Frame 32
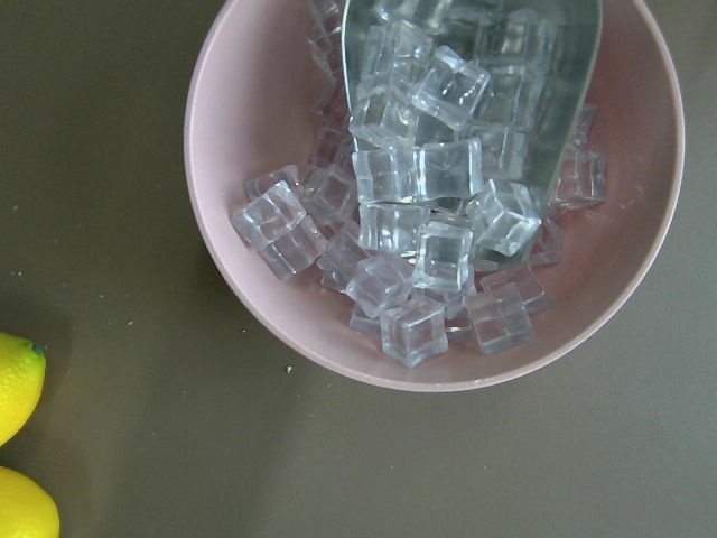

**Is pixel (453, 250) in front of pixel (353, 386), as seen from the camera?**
yep

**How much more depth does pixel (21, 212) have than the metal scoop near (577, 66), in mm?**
109 millimeters

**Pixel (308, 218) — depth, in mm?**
250 millimeters

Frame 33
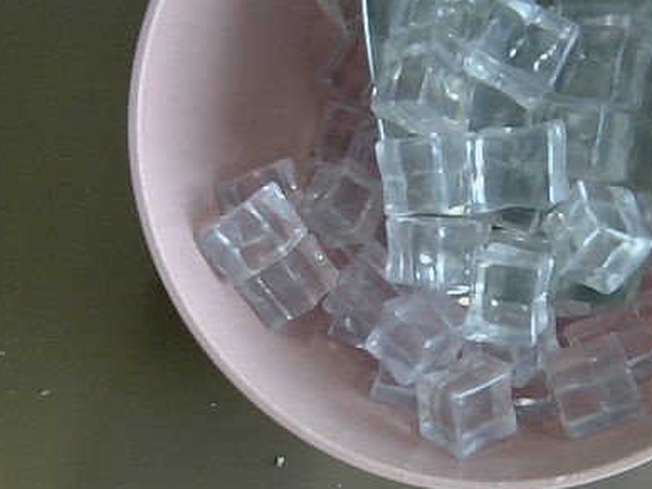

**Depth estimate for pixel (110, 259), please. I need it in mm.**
322 millimeters

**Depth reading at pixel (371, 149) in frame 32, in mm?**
222 millimeters

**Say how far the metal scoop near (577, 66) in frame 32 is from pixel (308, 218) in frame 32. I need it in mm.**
132 millimeters

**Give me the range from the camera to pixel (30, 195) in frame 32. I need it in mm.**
312 millimeters

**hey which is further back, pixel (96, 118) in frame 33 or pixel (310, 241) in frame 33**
pixel (96, 118) in frame 33

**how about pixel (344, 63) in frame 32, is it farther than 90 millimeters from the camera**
yep

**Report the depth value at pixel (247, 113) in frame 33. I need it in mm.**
276 millimeters

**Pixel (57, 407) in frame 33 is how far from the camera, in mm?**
321 millimeters

